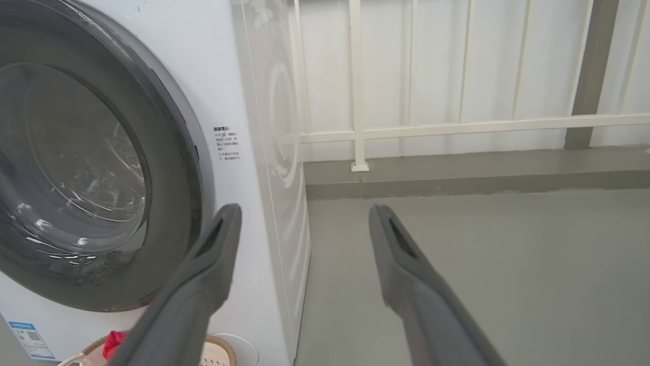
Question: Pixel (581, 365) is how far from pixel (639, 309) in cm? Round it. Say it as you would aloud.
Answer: twenty-four centimetres

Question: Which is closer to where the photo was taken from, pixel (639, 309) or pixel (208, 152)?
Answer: pixel (208, 152)

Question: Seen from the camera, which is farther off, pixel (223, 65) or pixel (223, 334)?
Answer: pixel (223, 334)

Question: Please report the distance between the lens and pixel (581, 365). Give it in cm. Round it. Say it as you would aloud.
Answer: sixty-one centimetres

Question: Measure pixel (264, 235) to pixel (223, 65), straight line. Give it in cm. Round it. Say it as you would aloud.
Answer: twenty-four centimetres

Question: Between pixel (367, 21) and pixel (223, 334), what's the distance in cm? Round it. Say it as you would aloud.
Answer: one hundred twenty-three centimetres

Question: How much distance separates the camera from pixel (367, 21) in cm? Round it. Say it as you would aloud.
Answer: one hundred thirty-one centimetres

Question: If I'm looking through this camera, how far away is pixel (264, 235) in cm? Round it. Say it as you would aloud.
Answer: forty-seven centimetres

